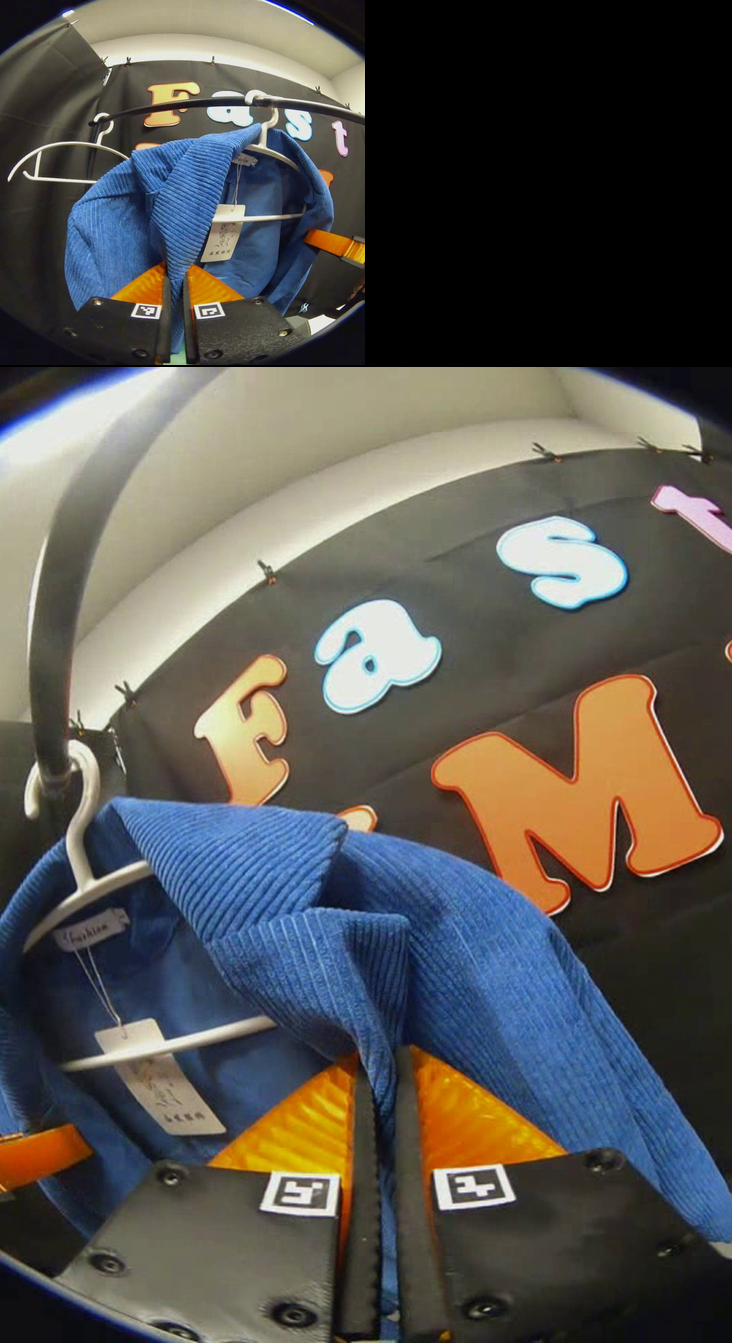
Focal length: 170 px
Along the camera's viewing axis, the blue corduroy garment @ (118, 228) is 5.1 inches out.
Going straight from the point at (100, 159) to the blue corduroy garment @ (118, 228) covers 30.3 inches.
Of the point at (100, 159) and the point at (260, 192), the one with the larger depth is the point at (100, 159).
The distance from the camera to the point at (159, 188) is 4.9 inches.
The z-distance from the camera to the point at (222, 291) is 3.1 inches.
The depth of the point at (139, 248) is 5.3 inches.
